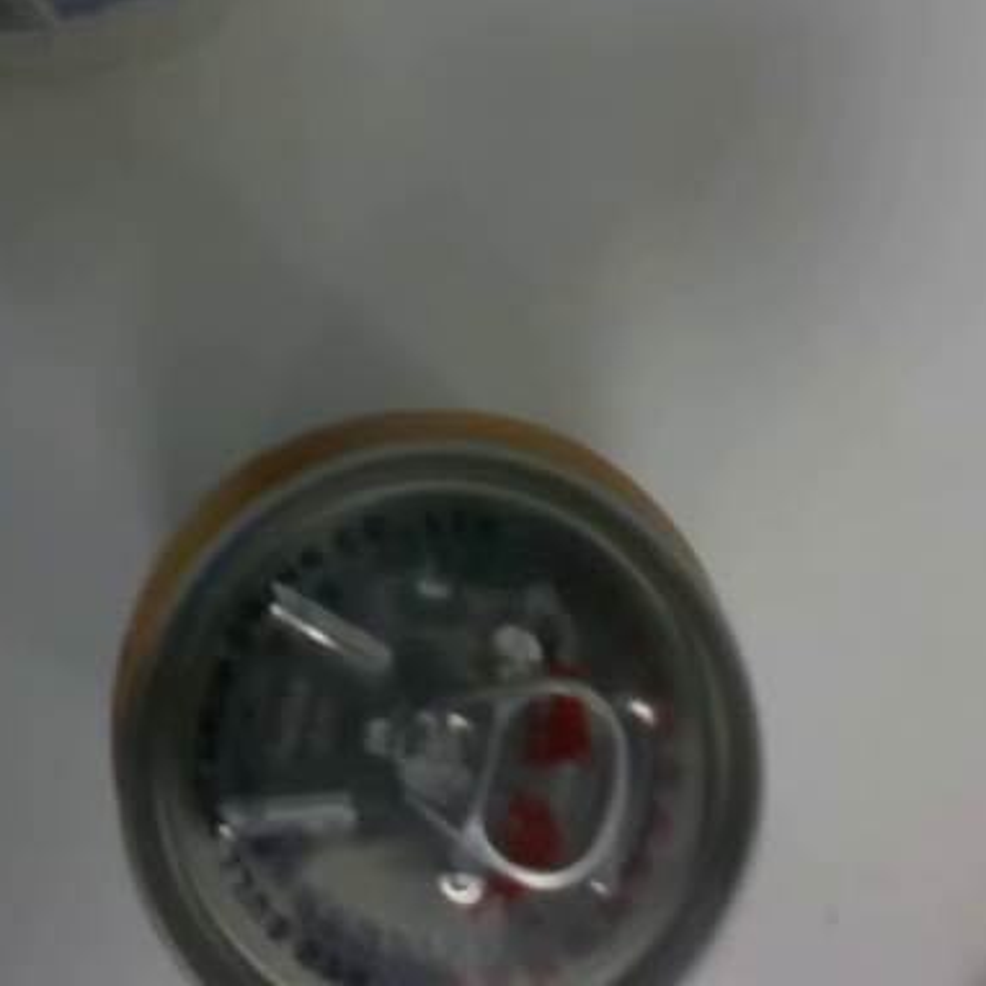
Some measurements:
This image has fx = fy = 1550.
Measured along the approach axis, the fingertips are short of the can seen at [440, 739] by 2cm.
